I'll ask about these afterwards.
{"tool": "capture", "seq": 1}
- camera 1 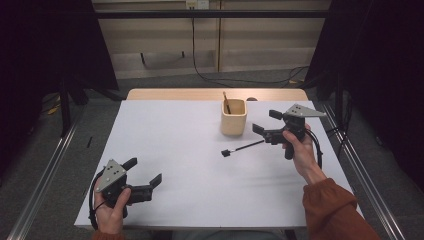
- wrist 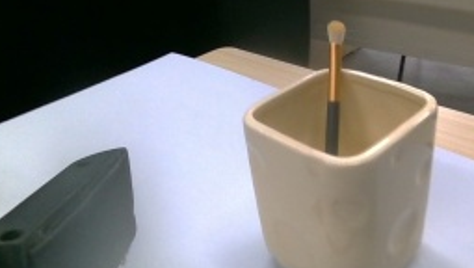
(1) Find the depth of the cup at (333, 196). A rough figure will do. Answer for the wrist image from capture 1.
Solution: Around 18 cm.
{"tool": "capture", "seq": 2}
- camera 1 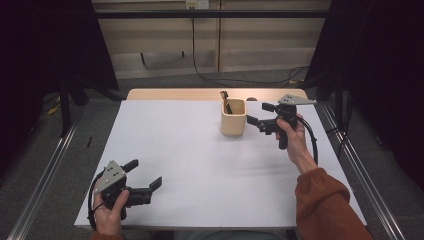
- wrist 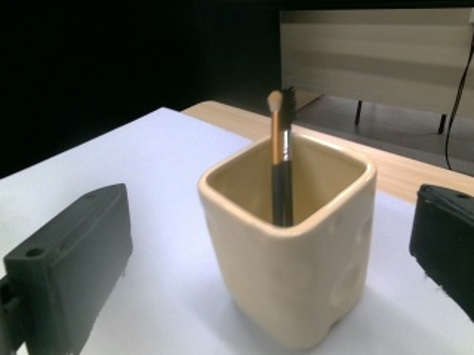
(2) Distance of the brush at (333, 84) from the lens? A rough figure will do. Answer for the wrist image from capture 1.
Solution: Around 24 cm.
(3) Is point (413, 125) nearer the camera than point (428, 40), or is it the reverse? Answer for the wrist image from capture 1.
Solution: Point (413, 125).
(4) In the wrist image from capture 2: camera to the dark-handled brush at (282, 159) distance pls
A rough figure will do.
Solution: Around 21 cm.
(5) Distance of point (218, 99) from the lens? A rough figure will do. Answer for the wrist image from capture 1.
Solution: Around 48 cm.
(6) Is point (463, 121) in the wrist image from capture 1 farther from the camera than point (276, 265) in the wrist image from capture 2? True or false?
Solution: True.
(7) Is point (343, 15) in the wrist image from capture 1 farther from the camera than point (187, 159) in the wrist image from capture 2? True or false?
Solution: True.
